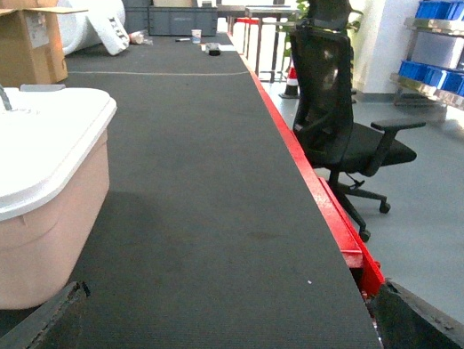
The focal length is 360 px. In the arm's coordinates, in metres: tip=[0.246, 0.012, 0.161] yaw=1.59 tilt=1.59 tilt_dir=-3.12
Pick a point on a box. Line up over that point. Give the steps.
Box: pixel (3, 248)
Going straight down, the gripper lands: below the picture
Offset right in the picture ≈ -0.176 m
Offset up in the picture ≈ 0.167 m
Picture right, in the arm's axes = (cos(yaw), sin(yaw)) = (cos(1.59), sin(1.59)) = (-0.019, 1.000)
Picture up, in the arm's axes = (-sin(yaw), cos(yaw)) = (-1.000, -0.019)
Move = offset right × picture right + offset up × picture up = -0.176 × (-0.019, 1.000) + 0.167 × (-1.000, -0.019) = (-0.164, -0.179) m
Goal = tip + move = (0.246, 0.012) + (-0.164, -0.179) = (0.082, -0.167) m
Length of the move = √((-0.164)² + (-0.179)²) = 0.243 m
Lined up already (within 0.02 m)? 0.243 ≥ 0.02, so no
